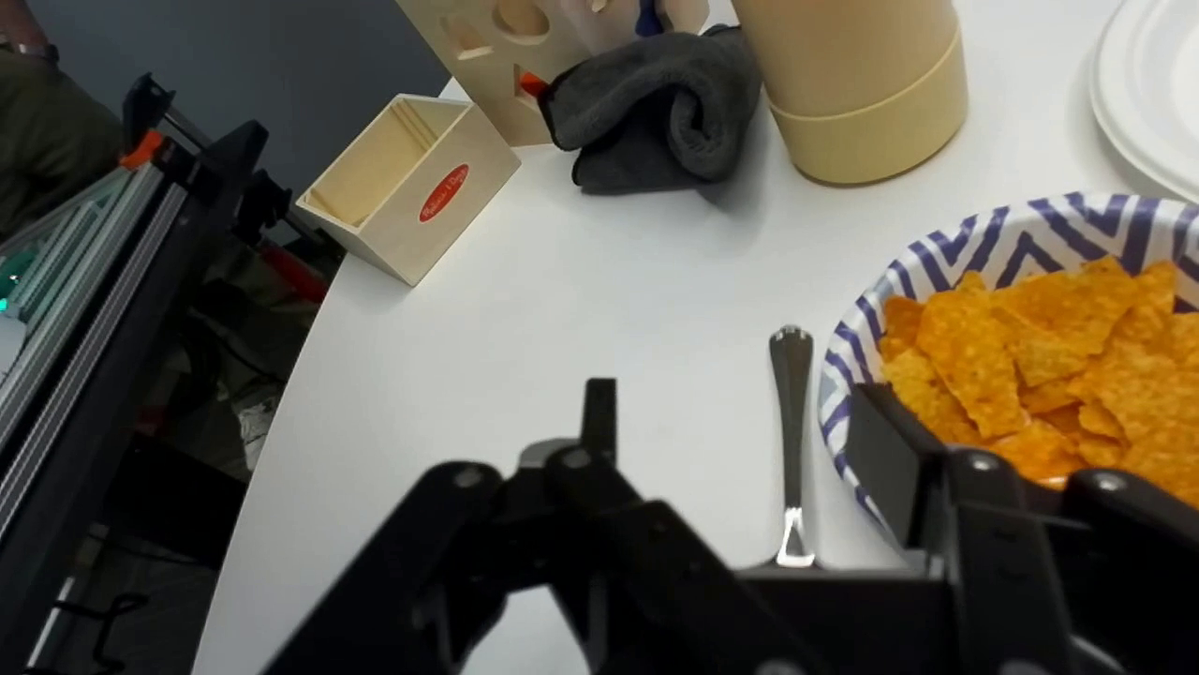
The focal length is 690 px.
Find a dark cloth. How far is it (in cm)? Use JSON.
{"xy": [651, 104], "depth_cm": 40.1}
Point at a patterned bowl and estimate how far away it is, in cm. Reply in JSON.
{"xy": [1034, 237], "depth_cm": 26.1}
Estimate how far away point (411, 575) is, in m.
0.092
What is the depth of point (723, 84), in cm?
35.5
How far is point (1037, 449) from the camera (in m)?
0.239
